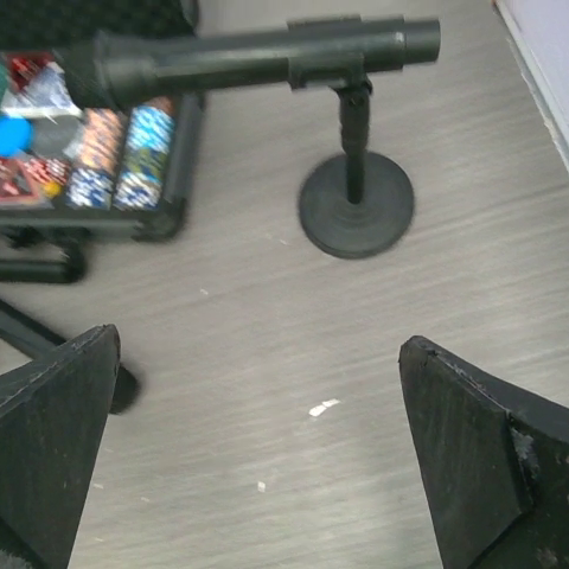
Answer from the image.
Q: How far are the fingers' ends from the black microphone pole @ (x=320, y=53)? [centimetres] Round it. Tell me briefly.
A: That's about 22 centimetres.
Q: Along the tool's pointing axis, how far past the tip is the black stand @ (x=356, y=200)? [centimetres] Round it. Tell me briefly.
A: 30 centimetres from the fingertips.
Q: how far is the black stand @ (x=356, y=200) off the gripper centerline, left or right? [centimetres] Round it. Tell me briefly.
A: Probably 9 centimetres to the right.
